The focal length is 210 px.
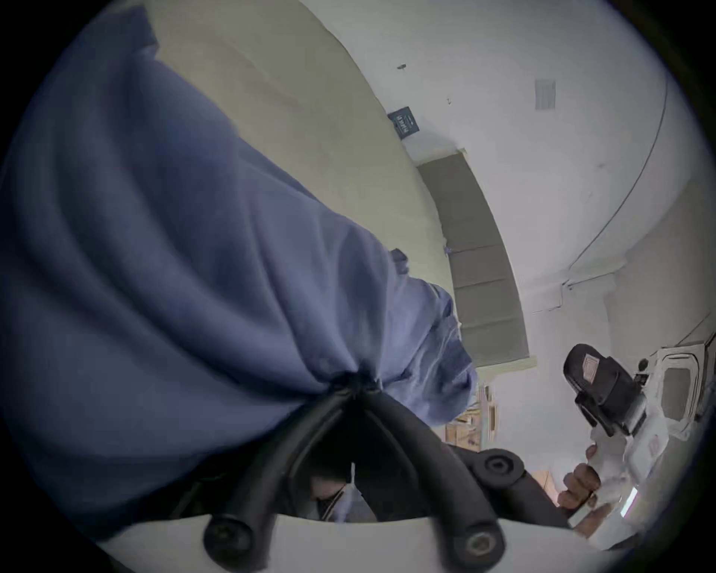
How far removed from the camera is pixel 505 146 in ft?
3.085

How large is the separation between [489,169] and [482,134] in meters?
0.328

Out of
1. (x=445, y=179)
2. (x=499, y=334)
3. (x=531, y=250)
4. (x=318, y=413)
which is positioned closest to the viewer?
(x=318, y=413)

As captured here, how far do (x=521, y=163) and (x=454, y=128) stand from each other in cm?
63.4

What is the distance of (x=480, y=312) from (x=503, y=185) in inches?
48.69

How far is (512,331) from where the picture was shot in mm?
664

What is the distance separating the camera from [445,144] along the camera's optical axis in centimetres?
100.8

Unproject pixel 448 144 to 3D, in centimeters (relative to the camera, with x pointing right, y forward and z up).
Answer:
(53.9, 101.2, 85.7)

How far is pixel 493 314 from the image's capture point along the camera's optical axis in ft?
2.340

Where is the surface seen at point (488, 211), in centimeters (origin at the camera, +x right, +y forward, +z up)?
(60.6, 82.5, 35.4)

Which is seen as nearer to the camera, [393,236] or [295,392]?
[295,392]

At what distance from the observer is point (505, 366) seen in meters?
0.656

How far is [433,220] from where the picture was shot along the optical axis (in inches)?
29.82

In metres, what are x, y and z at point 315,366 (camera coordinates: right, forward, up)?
(-0.020, 0.094, -0.038)

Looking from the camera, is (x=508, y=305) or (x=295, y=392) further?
(x=508, y=305)

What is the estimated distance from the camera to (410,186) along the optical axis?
52.9cm

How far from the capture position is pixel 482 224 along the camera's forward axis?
0.822 m

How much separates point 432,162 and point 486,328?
0.941m

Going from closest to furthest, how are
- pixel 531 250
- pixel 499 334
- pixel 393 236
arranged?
pixel 393 236
pixel 499 334
pixel 531 250

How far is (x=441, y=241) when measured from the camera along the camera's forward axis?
2.601ft

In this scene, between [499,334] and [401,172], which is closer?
[401,172]

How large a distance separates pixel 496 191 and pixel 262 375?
1.887 metres

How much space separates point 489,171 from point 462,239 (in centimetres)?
84.3
